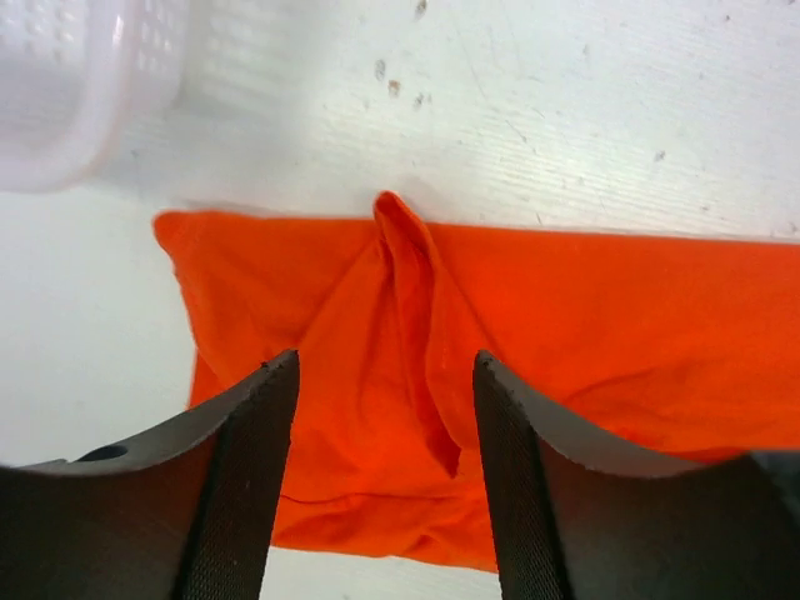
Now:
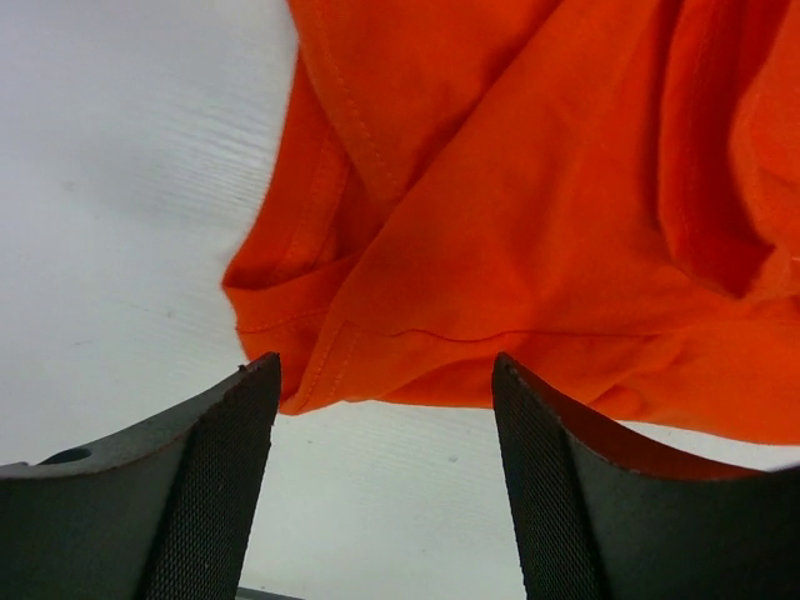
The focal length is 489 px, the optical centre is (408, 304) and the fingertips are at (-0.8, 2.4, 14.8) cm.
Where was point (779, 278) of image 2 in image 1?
[469, 467]
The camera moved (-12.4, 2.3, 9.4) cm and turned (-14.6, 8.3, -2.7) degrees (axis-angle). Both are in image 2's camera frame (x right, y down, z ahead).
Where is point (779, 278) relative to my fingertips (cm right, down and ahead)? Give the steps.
Same point in image 1: (469, 467)
Lens distortion: small
Without the rotation = (469, 467) rotated by (14.6, -8.3, 2.7) degrees = (392, 337)
Shift in x = 392 - 779 = -387 px
Pixels from centre = 392 - 408 = -16 px
Depth = (focal length * move right - pixels from centre * move ahead) / shift = (489 * (-12.4) - (-16) * 9.4) / (-387) = (-6063.6 - (-150.4)) / (-387) = -5913.2 / (-387) = 15.3 cm
Right of the camera ~ 11.8 cm
Down from the camera ~ -0.8 cm
Offset = (right, down, depth) - fingertips = (11.8, -0.8, 15.3) - (-0.8, 2.4, 14.8) = (12.6, -3.2, 0.5) cm
Between the fingers? no
